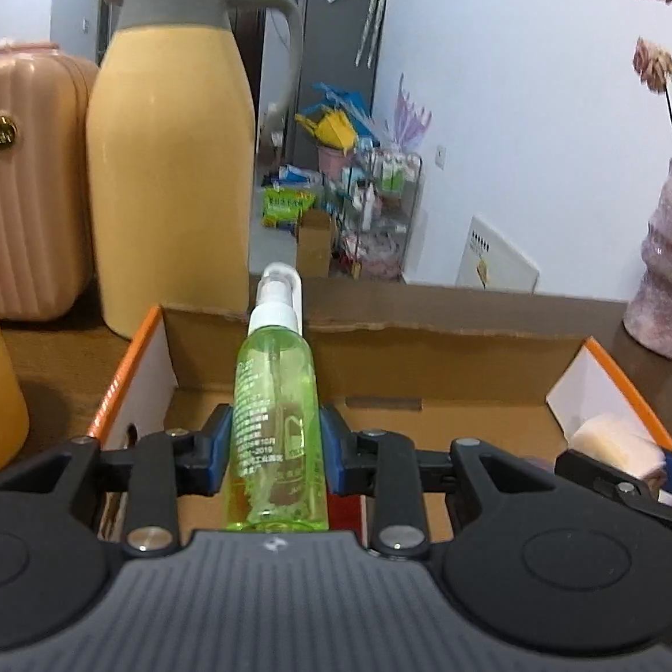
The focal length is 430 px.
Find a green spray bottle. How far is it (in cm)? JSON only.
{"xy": [274, 488], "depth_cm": 11.3}
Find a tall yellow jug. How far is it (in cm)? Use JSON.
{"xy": [171, 127], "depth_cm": 27.5}
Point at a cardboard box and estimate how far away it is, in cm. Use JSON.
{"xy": [514, 392], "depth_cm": 30.3}
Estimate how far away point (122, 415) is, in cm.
20.1
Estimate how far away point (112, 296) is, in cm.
34.3
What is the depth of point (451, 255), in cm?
155.8
